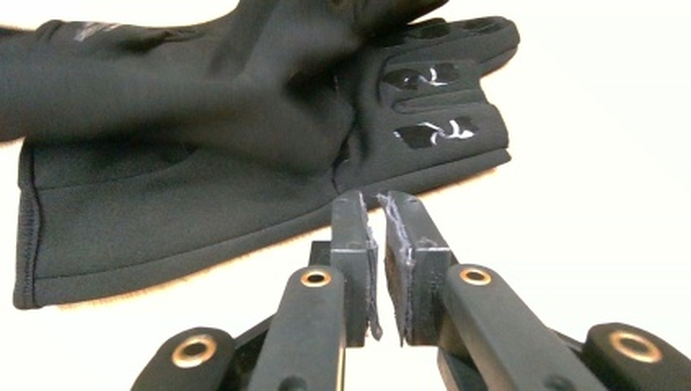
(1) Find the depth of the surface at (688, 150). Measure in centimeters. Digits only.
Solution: 15.6
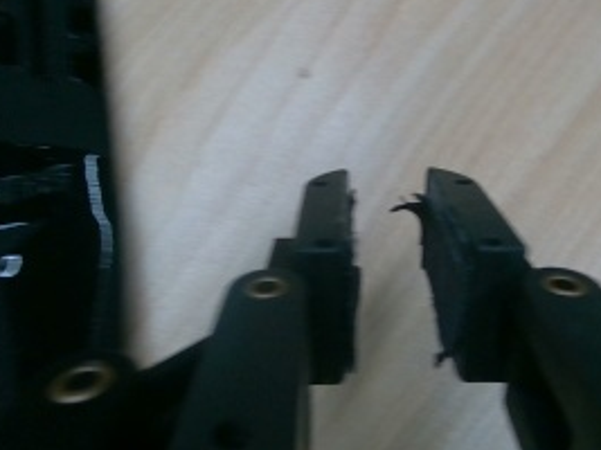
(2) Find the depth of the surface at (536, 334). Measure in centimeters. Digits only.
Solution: 6.6
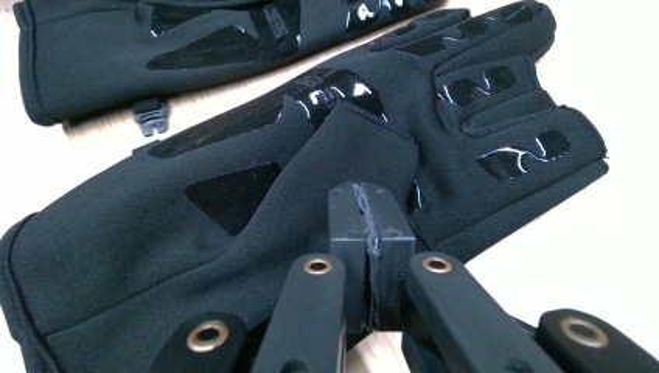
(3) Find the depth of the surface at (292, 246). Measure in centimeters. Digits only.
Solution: 11.1
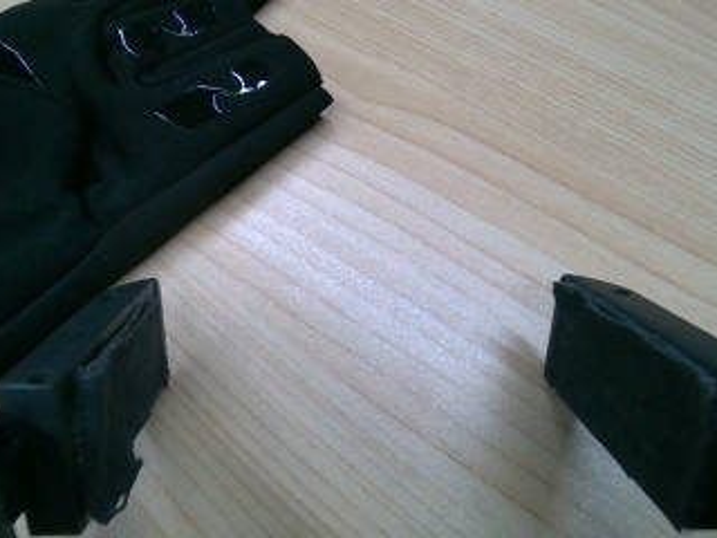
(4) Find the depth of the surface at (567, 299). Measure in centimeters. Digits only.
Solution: 8.8
